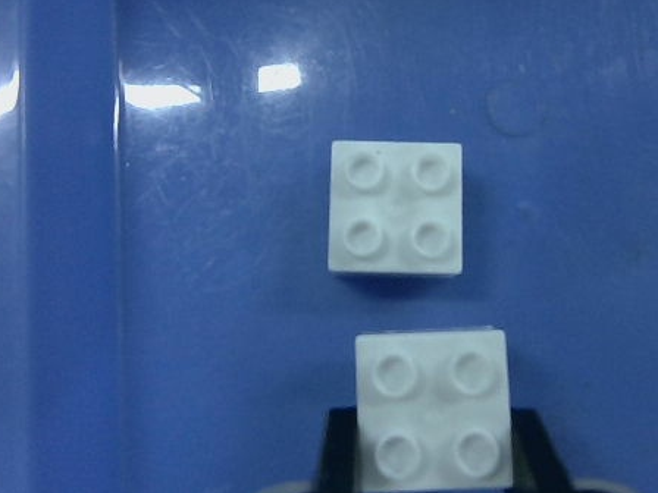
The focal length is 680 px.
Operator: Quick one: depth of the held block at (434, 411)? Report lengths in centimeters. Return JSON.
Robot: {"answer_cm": 14.3}
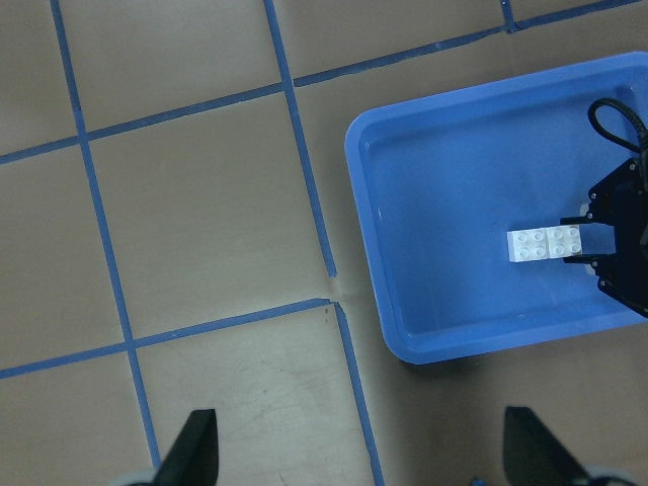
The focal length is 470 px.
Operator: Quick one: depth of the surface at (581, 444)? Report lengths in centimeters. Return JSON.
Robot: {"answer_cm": 49.7}
